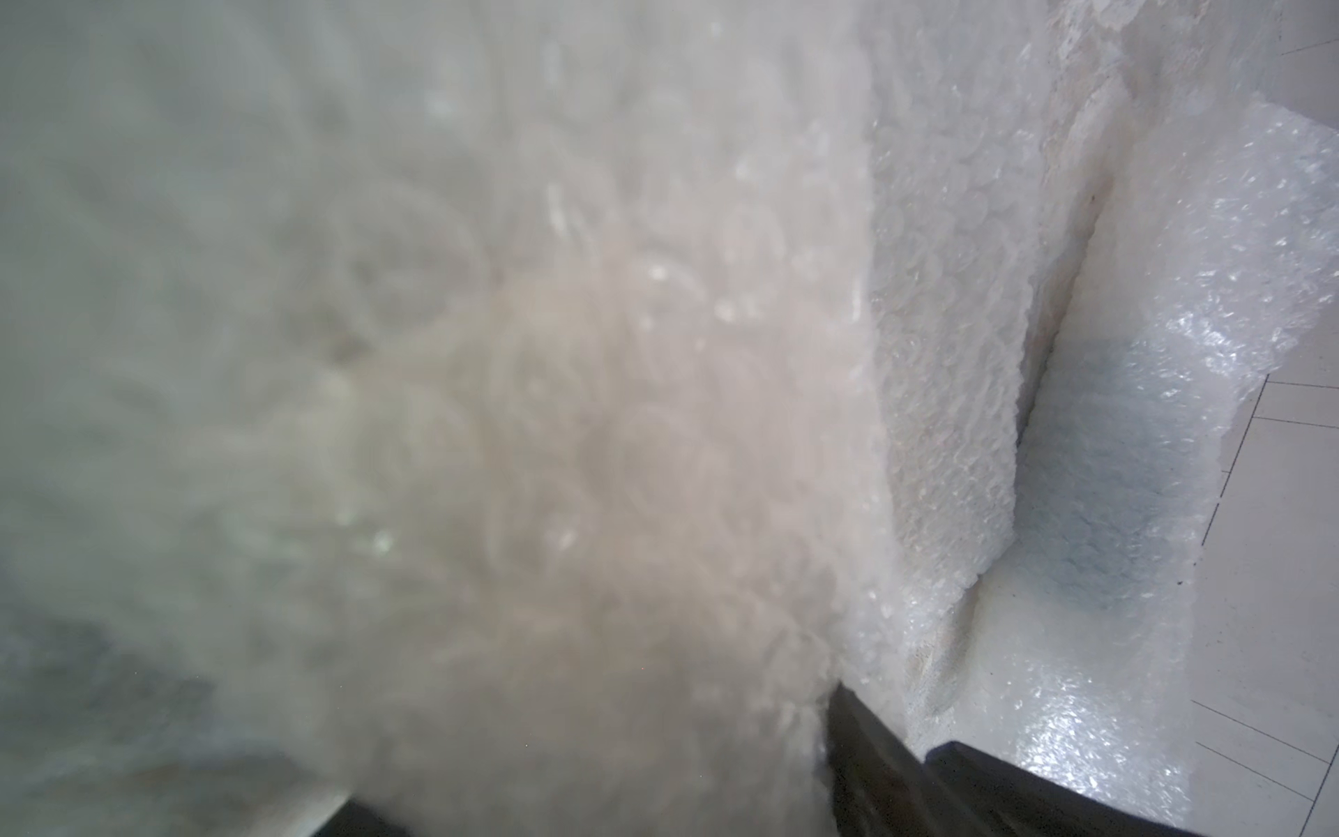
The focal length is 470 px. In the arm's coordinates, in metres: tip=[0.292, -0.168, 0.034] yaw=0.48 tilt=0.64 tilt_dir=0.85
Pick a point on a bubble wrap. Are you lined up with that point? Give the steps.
Bubble wrap: pixel (1211, 266)
Going straight down, the gripper lands at: (643, 674)
Offset right in the image ≈ 0.247 m
Offset up in the image ≈ 0.083 m
Image right, in the arm's axes = (cos(yaw), sin(yaw)) = (cos(0.48), sin(0.48)) = (0.887, 0.462)
Image up, in the arm's axes = (-sin(yaw), cos(yaw)) = (-0.462, 0.887)
Move = offset right × image right + offset up × image up = 0.247 × (0.887, 0.462) + 0.083 × (-0.462, 0.887) = (0.181, 0.188) m
Target = tip + move = (0.292, -0.168) + (0.181, 0.188) = (0.473, 0.020) m
Length of the move = √(0.181² + 0.188²) = 0.261 m
Lined up (within 0.02 m)? 0.261 ≥ 0.02, so no
